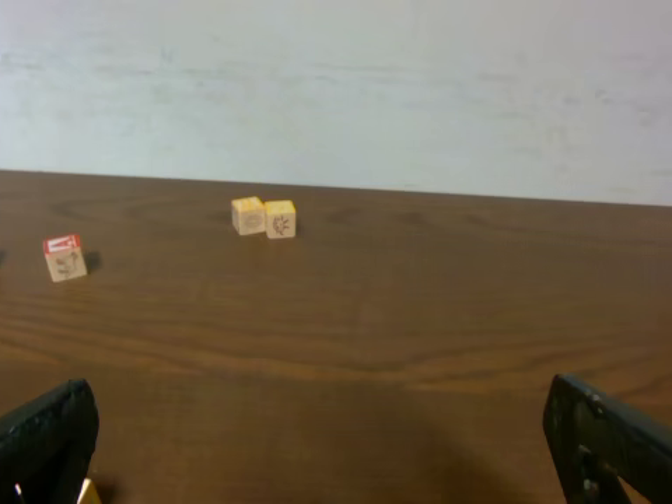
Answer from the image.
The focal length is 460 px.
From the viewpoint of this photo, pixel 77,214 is 49.4cm away.
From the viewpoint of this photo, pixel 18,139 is 56.9cm away.
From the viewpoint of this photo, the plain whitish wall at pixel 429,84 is 52.1cm away.
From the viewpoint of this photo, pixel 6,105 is 54.7cm away.
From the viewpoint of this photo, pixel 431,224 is 51.7cm away.
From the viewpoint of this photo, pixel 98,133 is 56.2cm away.
